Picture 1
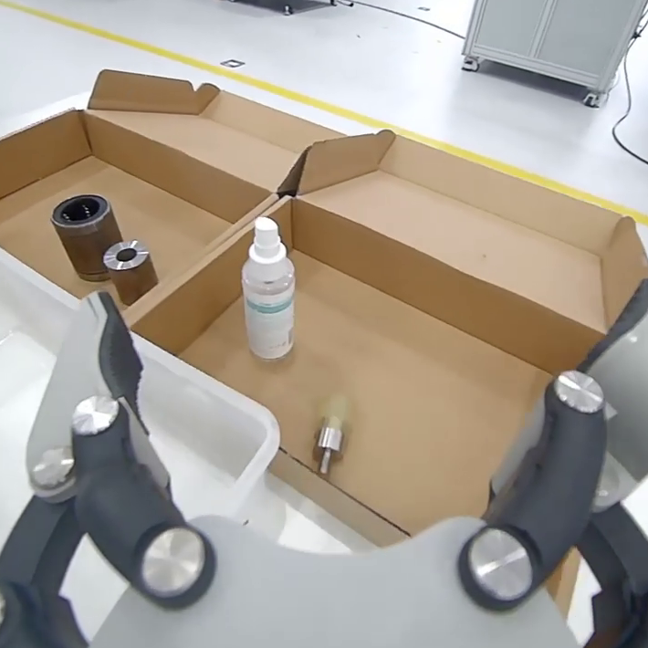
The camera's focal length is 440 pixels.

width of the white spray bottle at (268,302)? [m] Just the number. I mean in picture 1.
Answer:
0.038
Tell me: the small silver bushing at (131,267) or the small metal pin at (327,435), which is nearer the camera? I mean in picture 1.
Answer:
small metal pin
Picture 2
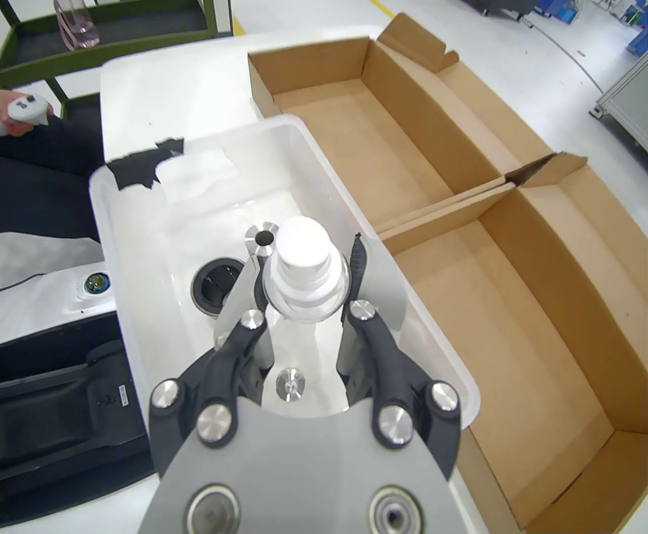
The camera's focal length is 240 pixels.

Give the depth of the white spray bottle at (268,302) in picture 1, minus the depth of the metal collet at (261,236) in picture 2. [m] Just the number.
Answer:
0.093
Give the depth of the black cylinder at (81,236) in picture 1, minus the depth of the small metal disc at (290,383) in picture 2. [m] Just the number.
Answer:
0.155
